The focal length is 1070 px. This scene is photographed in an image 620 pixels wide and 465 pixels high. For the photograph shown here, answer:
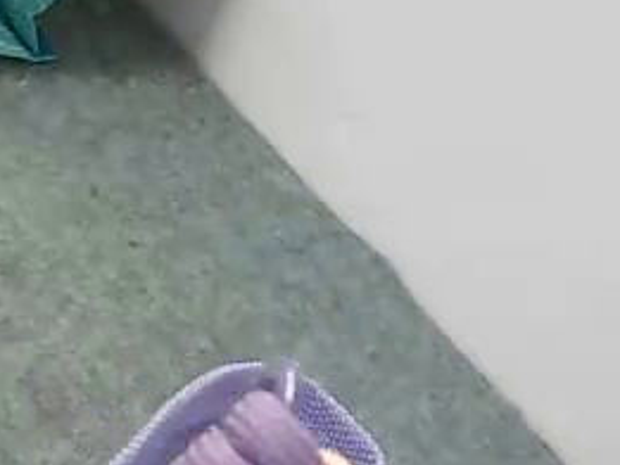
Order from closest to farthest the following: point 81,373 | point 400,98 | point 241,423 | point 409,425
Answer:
point 241,423 < point 81,373 < point 409,425 < point 400,98

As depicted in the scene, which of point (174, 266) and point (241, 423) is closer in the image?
point (241, 423)

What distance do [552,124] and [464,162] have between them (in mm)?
55

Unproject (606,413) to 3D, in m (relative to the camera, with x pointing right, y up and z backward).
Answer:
(0.147, -0.090, -0.517)

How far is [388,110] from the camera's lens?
57.6 cm

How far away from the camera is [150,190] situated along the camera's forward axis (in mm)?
565

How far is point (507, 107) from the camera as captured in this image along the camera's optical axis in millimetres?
526

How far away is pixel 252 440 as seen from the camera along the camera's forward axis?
9.8 centimetres

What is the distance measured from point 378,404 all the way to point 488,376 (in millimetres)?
78

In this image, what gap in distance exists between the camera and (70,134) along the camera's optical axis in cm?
57.2

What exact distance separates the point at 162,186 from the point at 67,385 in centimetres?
15.0

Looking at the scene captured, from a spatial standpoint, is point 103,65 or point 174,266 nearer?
point 174,266

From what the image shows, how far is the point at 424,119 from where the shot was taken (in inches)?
22.11

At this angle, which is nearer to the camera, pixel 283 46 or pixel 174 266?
pixel 174 266

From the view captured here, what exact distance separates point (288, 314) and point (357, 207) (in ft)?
0.307

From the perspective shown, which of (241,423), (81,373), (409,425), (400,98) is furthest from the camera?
(400,98)

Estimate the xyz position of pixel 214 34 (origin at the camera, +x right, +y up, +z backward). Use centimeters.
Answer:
(-5.5, 11.5, -65.2)

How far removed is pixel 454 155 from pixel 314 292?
101mm

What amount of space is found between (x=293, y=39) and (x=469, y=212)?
5.69 inches

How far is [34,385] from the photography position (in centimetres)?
44.6

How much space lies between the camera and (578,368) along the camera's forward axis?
524 mm

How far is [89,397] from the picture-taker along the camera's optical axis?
451mm

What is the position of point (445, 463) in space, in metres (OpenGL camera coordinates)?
(0.065, -0.111, -0.502)
